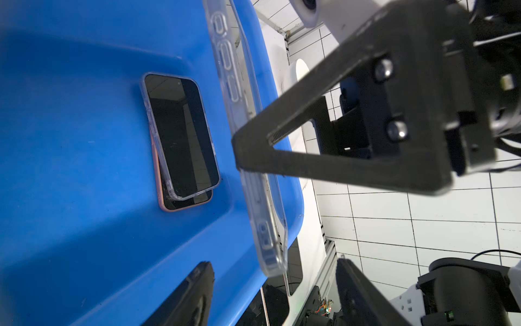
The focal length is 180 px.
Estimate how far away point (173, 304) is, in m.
0.067
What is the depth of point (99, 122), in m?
0.190
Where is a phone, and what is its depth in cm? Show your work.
Location: (178, 122)
Edges: (153, 139), (208, 127)
Size in pixels = √((208 − 153)² + (139 − 127)²) = 56 px
Actual size ≈ 7.3 cm
Depth = focal length × actual size / size in pixels = 180 × 7.3 / 56 = 23.5 cm
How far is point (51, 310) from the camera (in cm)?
15.2
